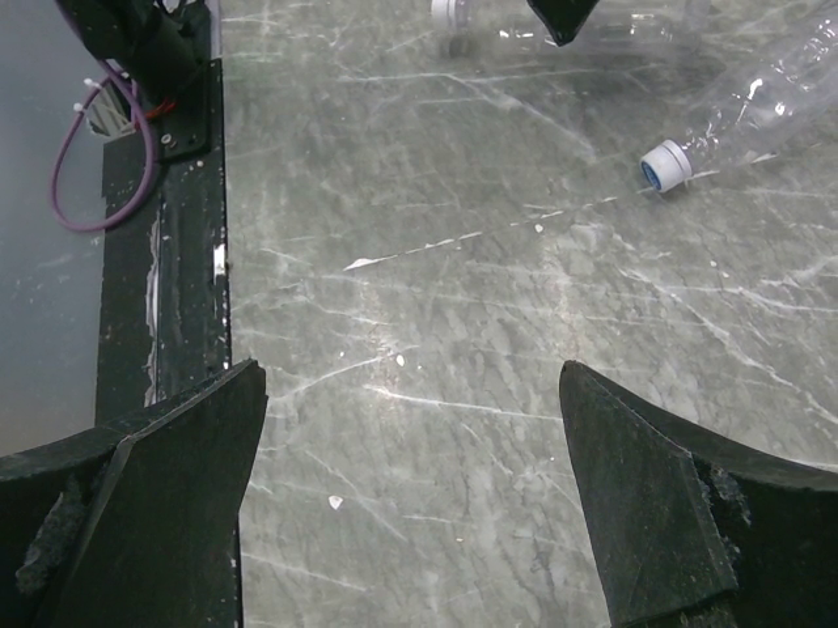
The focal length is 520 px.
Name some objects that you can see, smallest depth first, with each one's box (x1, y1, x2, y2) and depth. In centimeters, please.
clear plastic bottle: [640, 1, 838, 192], 34.8 cm
clear plastic bottle: [432, 0, 710, 58], 46.1 cm

